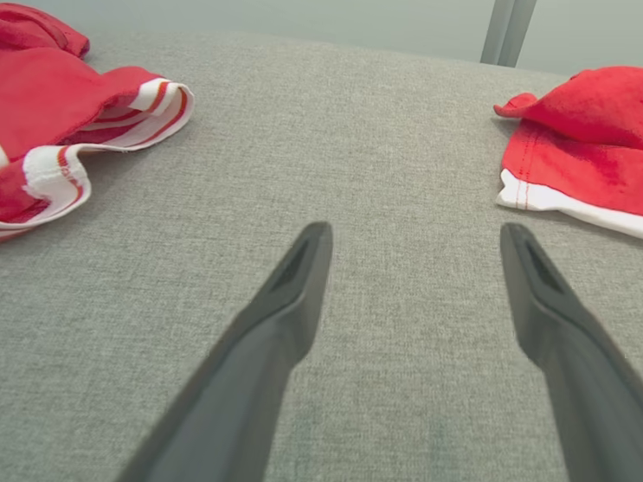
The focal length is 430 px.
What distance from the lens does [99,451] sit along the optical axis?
14.3 cm

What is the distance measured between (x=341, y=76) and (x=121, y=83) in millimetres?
150

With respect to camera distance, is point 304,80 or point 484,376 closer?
point 484,376

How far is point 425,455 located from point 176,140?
0.645ft

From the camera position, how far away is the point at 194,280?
180mm

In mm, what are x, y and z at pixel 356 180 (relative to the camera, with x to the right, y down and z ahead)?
(18, -32, 222)

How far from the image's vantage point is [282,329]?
0.272 ft

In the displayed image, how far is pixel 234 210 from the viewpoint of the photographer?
20.6 cm

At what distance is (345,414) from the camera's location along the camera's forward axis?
0.146 m

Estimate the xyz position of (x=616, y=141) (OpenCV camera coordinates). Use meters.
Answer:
(0.169, -0.057, 0.213)

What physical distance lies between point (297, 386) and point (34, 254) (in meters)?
0.120

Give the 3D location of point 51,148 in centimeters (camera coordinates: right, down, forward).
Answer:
(-10.9, -3.8, 19.0)

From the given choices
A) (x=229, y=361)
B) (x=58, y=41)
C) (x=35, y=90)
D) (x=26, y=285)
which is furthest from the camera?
(x=58, y=41)

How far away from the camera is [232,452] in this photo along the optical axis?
0.218ft

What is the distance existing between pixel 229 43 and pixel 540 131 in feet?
0.814

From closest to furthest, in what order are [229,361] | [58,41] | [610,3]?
[229,361] < [58,41] < [610,3]

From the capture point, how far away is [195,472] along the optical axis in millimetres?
62

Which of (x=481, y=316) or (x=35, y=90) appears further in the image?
(x=35, y=90)

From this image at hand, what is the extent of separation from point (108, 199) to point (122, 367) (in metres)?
0.085

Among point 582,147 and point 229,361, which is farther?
point 582,147

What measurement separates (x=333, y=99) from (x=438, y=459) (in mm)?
223

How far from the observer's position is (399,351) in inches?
6.25

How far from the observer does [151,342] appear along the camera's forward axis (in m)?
0.164
